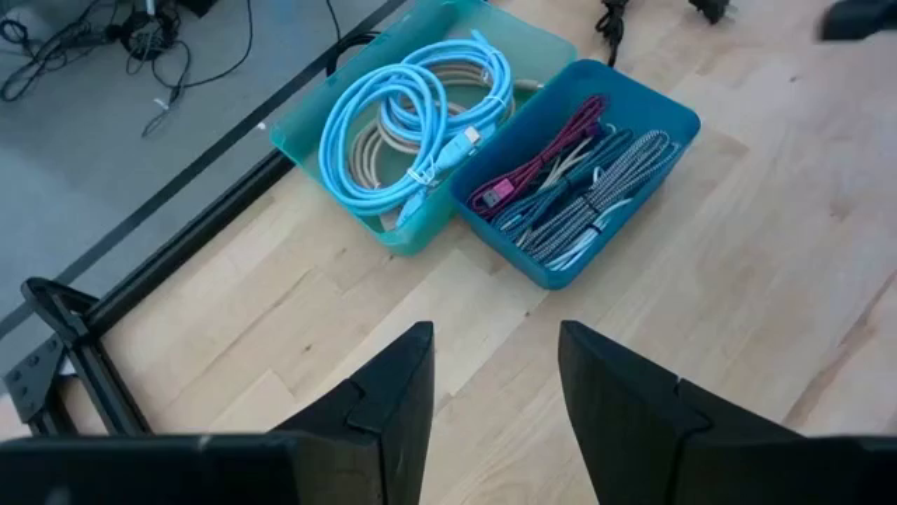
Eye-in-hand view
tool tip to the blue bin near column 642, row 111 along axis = 33 centimetres
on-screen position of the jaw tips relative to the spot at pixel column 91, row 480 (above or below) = above
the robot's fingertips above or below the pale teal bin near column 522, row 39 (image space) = below
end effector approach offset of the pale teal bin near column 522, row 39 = 40 centimetres
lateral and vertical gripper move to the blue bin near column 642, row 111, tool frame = right 16 centimetres; up 4 centimetres
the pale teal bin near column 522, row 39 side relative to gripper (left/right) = right
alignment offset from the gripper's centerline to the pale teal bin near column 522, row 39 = right 6 centimetres; up 11 centimetres
